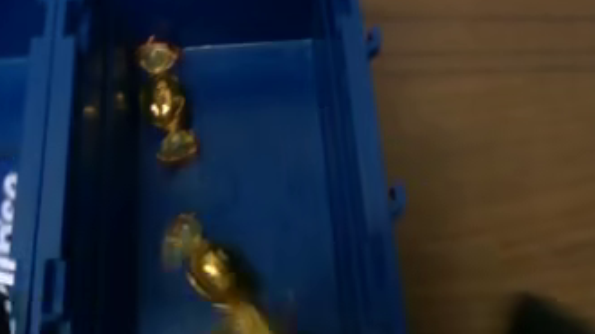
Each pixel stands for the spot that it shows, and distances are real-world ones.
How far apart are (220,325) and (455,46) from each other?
0.16 meters

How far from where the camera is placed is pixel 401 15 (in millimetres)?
284

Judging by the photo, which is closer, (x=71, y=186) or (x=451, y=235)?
(x=71, y=186)

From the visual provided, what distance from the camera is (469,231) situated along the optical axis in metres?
0.25

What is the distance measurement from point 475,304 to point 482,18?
13.4 cm

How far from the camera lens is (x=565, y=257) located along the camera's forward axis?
251 millimetres

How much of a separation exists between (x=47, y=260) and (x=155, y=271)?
0.261ft

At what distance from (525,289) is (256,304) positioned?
0.11 metres

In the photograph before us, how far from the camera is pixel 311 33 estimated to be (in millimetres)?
270

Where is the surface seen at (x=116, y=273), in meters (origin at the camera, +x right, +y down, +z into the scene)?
(-0.065, 0.038, 0.213)

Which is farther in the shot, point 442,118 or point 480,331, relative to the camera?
point 442,118

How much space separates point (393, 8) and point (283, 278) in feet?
0.46

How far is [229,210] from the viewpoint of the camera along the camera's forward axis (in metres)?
0.25

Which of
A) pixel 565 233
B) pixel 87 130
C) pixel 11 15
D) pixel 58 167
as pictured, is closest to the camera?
pixel 58 167

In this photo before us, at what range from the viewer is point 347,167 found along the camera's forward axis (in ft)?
0.64

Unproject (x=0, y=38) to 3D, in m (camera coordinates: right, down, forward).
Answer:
(-0.130, -0.056, 0.248)

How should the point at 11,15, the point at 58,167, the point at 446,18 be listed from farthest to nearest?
the point at 446,18, the point at 11,15, the point at 58,167

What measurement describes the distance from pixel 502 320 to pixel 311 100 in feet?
0.39

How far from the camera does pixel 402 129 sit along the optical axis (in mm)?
265

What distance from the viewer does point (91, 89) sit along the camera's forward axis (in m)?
0.20

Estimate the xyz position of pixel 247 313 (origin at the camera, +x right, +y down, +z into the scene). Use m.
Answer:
(-0.019, 0.054, 0.227)

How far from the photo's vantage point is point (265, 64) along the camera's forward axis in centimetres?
26.9
